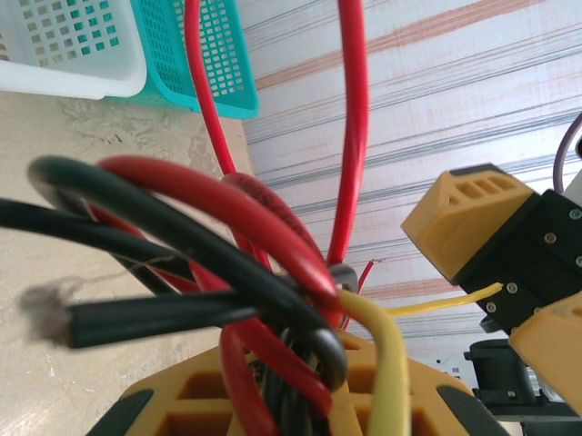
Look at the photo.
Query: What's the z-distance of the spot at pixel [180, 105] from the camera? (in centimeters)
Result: roughly 37.3 centimeters
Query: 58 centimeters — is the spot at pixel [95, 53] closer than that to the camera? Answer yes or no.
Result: yes
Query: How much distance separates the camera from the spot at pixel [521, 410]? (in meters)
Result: roughly 0.432 meters
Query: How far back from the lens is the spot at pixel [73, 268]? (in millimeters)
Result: roughly 332 millimeters
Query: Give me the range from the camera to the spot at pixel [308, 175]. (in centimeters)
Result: roughly 80.6 centimeters
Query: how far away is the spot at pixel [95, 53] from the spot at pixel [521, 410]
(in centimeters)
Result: roughly 61.0 centimeters
